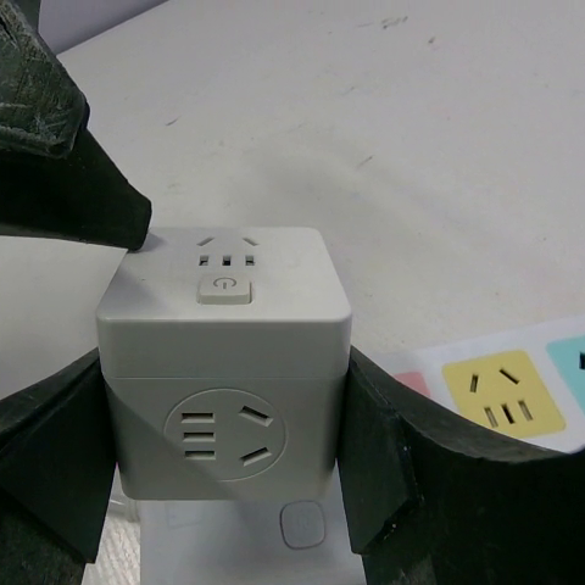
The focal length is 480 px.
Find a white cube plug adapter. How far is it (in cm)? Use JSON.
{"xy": [226, 323], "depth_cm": 10.3}
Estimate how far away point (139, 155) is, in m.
0.37
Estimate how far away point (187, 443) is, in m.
0.12
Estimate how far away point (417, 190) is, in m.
0.29
